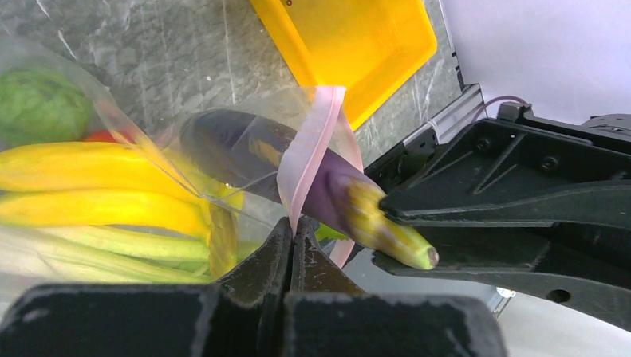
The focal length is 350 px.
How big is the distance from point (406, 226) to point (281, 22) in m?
0.335

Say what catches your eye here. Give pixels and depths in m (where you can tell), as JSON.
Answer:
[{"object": "pink zipper", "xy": [312, 143]}, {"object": "round green vegetable", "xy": [33, 103], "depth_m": 0.301}]

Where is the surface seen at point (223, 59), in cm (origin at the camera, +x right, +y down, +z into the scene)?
(-11.3, -14.6, 42.3)

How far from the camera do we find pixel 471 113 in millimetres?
745

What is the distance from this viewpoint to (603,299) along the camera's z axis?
142mm

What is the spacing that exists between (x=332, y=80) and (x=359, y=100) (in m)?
0.052

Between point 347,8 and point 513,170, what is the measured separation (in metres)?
0.451

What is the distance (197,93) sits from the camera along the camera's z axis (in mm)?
407

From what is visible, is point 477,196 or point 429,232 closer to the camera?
point 477,196

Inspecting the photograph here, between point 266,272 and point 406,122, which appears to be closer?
point 266,272

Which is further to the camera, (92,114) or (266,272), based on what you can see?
(92,114)

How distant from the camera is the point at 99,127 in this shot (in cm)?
33.3

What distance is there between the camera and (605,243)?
0.497 feet

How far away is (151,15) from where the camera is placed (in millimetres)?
373

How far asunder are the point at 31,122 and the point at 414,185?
1.090ft

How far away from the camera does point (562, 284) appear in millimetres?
144

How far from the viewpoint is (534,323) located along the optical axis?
122.8 centimetres

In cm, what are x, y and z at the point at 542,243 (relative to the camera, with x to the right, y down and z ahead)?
(10.6, 3.0, 15.9)
